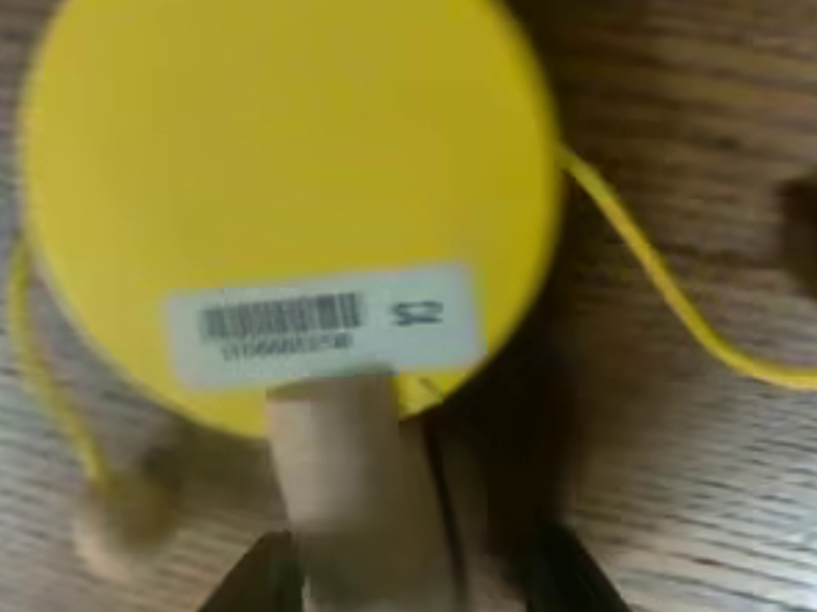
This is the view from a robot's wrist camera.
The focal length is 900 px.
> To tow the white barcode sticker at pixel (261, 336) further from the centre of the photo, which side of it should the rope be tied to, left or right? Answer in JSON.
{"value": "left"}
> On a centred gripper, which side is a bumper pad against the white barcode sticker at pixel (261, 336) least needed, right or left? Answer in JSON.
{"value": "right"}
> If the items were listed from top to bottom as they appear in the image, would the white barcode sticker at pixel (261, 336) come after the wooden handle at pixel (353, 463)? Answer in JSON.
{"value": "no"}
